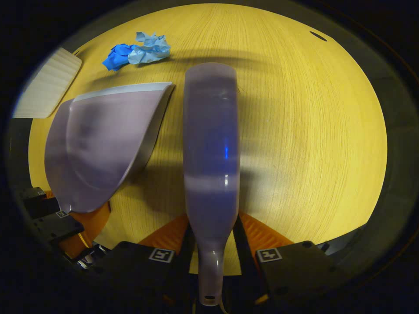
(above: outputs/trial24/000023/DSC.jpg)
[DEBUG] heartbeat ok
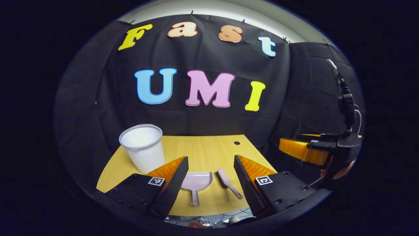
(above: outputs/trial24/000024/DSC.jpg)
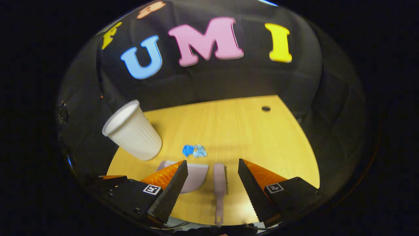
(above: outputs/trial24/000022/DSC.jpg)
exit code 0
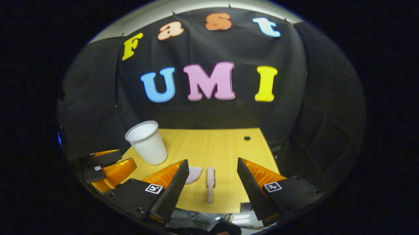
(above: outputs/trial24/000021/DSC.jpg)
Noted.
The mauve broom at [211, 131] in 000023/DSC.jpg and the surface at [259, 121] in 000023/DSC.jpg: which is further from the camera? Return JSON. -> {"value": "surface at [259, 121] in 000023/DSC.jpg"}
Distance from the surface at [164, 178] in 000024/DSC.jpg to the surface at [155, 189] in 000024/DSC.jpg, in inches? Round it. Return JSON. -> {"value_in": 1}
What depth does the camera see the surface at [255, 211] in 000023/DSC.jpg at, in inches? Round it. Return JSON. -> {"value_in": 6}
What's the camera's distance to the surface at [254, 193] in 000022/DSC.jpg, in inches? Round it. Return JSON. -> {"value_in": 3}
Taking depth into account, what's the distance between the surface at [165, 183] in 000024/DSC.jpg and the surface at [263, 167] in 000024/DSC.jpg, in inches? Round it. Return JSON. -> {"value_in": 4}
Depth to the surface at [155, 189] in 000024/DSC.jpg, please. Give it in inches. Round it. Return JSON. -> {"value_in": 2}
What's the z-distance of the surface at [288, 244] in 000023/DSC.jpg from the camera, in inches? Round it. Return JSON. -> {"value_in": 3}
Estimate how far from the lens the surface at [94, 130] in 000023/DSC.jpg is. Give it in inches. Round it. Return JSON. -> {"value_in": 6}
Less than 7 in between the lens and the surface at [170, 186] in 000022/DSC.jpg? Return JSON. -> {"value": true}
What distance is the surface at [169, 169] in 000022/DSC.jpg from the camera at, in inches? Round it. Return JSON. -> {"value_in": 4}
